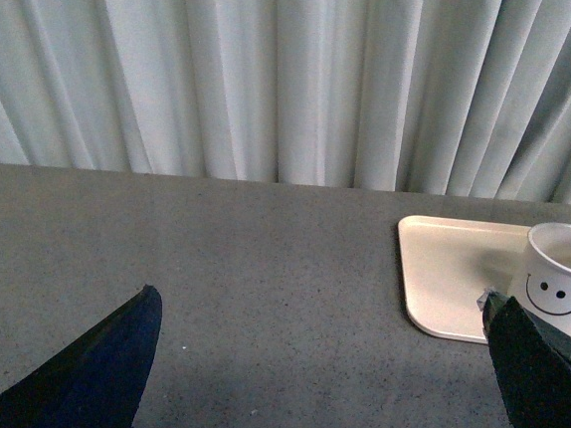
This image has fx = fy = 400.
- the mug located at (556, 282) offset from gripper (L/R) (millimeters; positive means right): 236
- camera range to the mug located at (556, 282) (millimeters): 352
